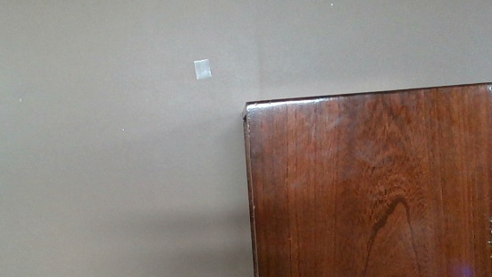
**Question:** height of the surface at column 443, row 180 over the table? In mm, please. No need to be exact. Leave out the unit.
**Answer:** 207

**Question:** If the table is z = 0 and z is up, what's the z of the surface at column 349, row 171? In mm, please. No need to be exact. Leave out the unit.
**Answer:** 208

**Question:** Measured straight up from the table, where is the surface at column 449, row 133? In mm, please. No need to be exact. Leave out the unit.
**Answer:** 207

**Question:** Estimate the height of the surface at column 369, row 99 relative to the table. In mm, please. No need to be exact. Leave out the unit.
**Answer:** 207

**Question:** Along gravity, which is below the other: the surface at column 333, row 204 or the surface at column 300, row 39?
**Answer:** surface at column 300, row 39

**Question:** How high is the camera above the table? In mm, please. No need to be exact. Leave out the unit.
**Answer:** 577

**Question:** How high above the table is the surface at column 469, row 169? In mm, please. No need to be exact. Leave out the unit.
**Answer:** 207

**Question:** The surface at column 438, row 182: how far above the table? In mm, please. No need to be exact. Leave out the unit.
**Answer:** 207

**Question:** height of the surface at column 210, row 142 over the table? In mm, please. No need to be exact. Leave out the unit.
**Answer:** 0

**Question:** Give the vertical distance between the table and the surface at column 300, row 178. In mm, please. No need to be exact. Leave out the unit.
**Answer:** 208

